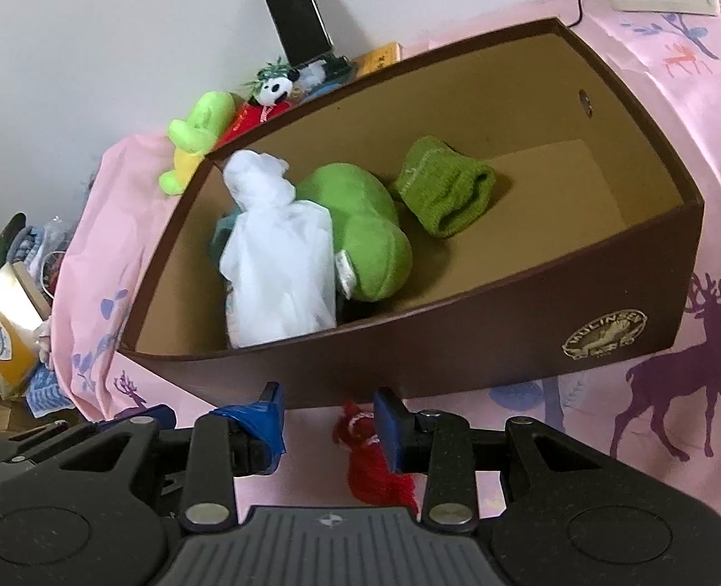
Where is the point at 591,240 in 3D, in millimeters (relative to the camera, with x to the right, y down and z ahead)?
(141, -32, 224)

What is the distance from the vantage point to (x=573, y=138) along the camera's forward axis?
27.0 cm

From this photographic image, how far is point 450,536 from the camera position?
0.05 meters

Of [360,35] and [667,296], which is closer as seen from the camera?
[667,296]

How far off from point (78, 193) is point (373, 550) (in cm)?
95.1

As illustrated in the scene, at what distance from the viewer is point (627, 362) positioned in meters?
0.18

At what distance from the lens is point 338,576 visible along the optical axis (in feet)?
0.15

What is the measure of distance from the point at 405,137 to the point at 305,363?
0.646 feet

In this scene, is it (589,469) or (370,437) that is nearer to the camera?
(589,469)

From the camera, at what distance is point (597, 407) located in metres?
0.17

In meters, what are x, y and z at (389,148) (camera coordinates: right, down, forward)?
(0.023, -0.110, 0.303)

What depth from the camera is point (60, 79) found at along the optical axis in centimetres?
52.7

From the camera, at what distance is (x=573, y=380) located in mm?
187

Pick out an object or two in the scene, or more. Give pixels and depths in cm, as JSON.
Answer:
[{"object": "red toy", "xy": [373, 464], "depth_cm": 18.9}, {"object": "green towel", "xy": [445, 191], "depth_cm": 26.5}, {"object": "green plush", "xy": [362, 230], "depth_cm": 23.1}]

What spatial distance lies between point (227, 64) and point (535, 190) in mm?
504

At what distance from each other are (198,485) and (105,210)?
2.152 feet

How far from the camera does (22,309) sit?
52.5cm

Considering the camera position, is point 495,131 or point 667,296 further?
point 495,131
